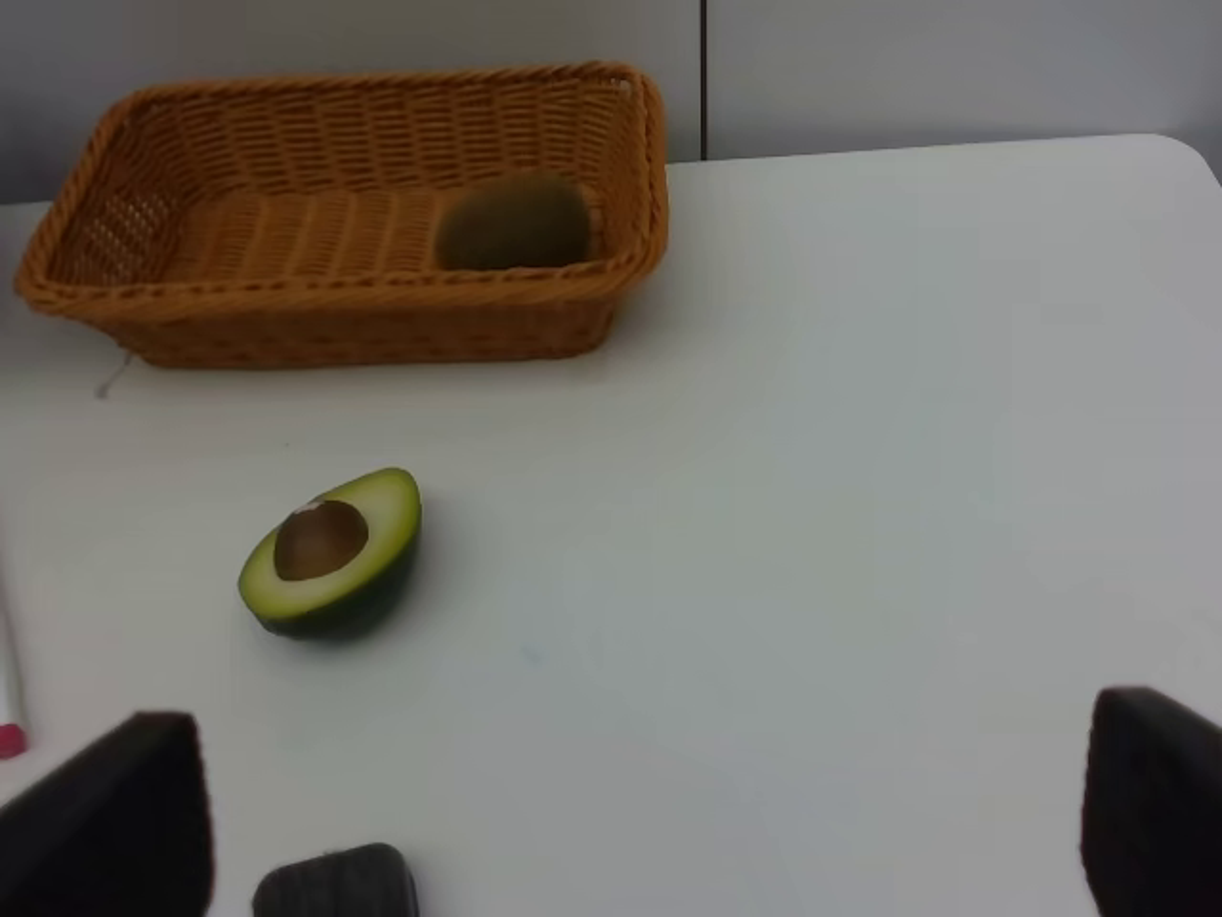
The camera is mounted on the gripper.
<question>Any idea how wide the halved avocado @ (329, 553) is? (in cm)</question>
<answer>roughly 5.3 centimeters</answer>
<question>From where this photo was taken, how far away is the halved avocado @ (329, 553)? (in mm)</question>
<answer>It's about 437 millimeters away.</answer>
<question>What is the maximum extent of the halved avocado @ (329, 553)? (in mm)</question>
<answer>Around 77 millimeters long.</answer>
